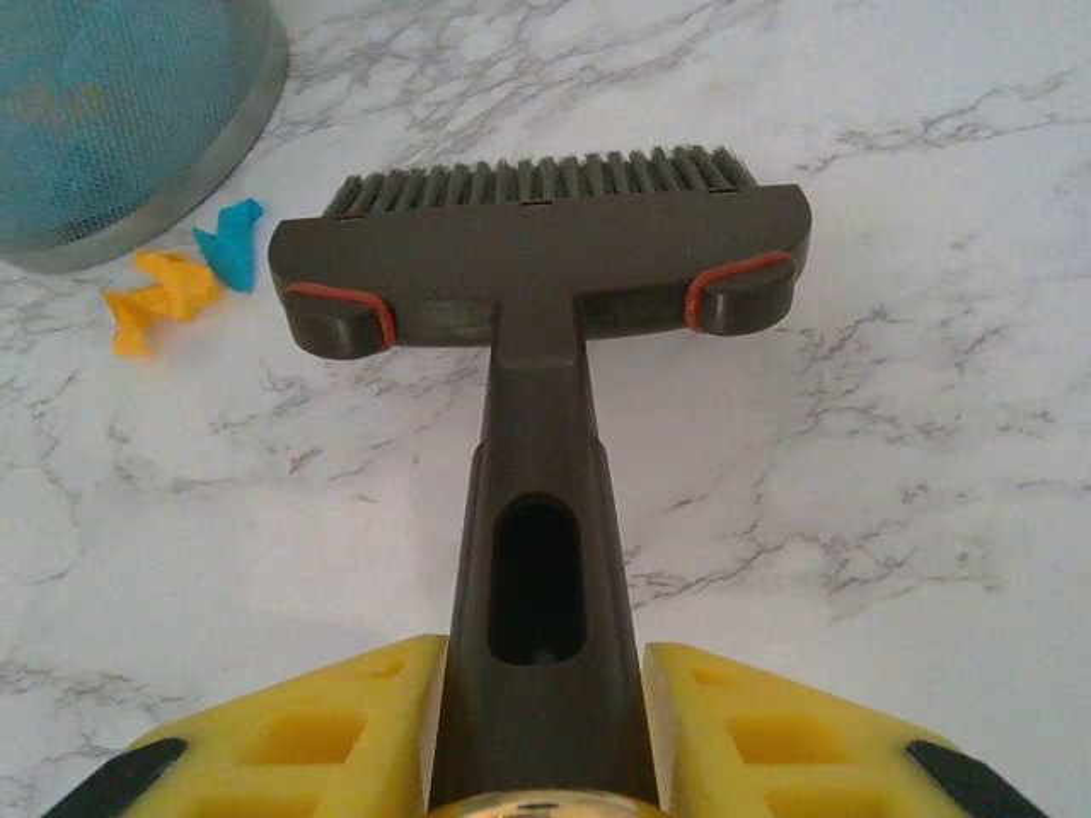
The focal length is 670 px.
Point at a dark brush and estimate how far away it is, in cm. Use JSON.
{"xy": [537, 256], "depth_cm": 15.6}
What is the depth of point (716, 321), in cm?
15.1
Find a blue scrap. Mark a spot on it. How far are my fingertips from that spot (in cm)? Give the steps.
Where the fingertips would meet: pixel (549, 673), depth ≈ 9.3 cm
Blue scrap: pixel (230, 244), depth ≈ 31.1 cm
Forward = object depth - fingertip depth = 31.1 - 9.3 = 21.8 cm
Right of the fingertips ≈ -14.7 cm
Down from the fingertips ≈ -11.5 cm
Total distance = √(forward² + right² + down²) = √(21.8² + (-14.7)² + (-11.5)²) = 28.7 cm
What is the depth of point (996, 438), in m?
0.20
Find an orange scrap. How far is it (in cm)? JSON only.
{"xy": [155, 302], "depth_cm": 30.5}
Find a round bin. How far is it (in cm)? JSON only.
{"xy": [120, 120], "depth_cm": 29.5}
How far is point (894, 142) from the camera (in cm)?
24.6
